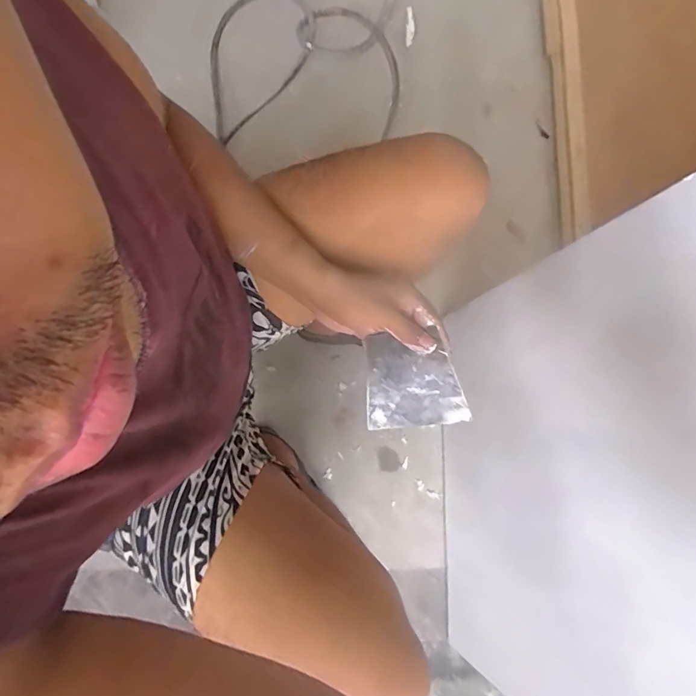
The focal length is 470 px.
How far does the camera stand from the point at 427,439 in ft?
2.956

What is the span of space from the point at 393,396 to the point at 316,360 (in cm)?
46.2

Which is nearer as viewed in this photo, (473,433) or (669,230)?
(669,230)

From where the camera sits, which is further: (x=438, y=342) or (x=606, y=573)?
(x=606, y=573)

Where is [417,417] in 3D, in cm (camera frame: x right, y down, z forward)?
(7.2, 7.2, 48.5)

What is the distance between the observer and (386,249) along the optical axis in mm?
497

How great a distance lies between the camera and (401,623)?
18.50 inches

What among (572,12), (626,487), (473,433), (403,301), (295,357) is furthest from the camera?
(572,12)

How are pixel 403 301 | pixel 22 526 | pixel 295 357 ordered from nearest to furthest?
pixel 22 526, pixel 403 301, pixel 295 357

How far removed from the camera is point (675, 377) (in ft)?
1.533

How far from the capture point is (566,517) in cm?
58.0

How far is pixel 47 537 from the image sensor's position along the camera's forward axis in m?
0.194

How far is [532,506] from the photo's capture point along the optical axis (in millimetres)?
638

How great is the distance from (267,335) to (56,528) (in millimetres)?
390

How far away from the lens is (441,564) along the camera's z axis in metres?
0.860

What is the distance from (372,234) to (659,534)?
0.415m

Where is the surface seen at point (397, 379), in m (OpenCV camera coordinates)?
(0.052, 0.033, 0.485)

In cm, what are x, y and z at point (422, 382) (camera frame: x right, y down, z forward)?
(7.6, 3.5, 47.5)

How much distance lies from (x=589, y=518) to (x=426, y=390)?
0.265m

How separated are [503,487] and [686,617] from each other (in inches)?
11.38

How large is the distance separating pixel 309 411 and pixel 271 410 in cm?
7.4

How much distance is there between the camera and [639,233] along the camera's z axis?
1.663ft

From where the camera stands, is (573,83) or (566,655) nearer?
(566,655)
